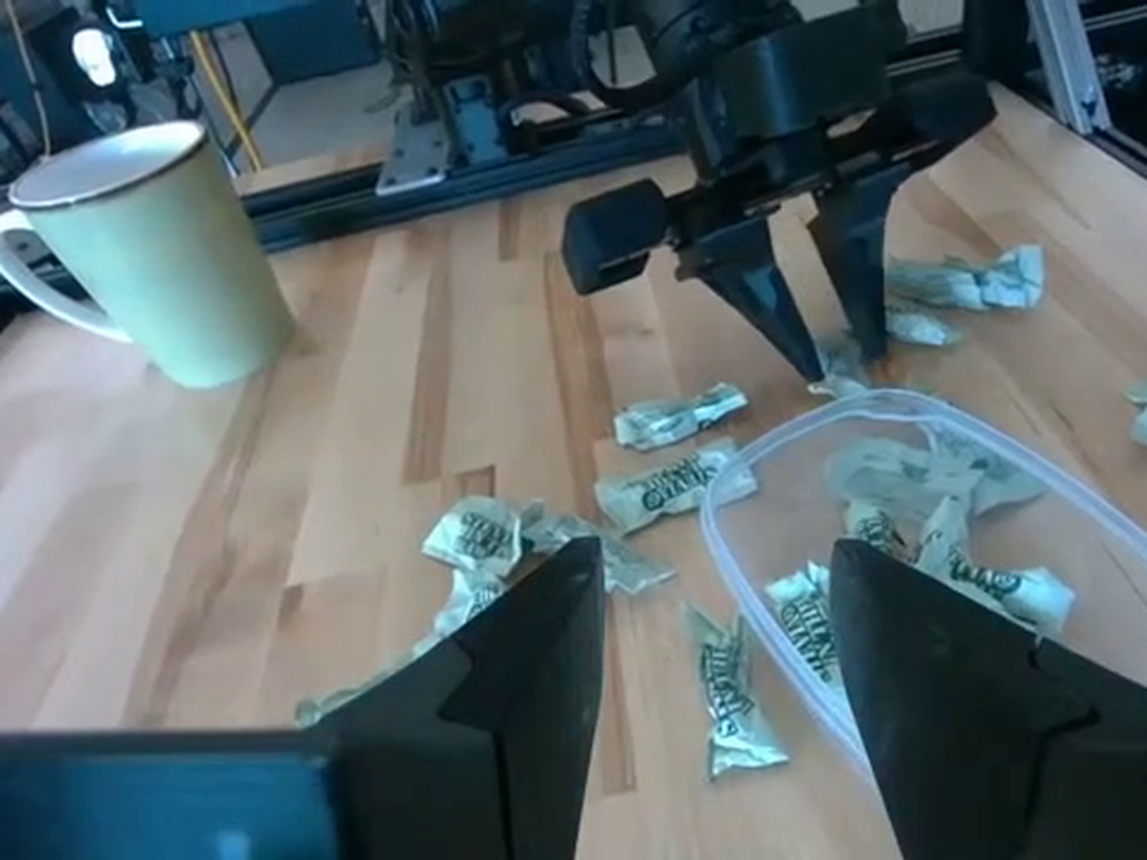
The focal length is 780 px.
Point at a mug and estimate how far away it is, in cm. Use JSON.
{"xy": [130, 206], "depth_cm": 35.5}
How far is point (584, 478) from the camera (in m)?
0.321
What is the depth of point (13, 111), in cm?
336.0
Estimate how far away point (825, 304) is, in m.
0.380
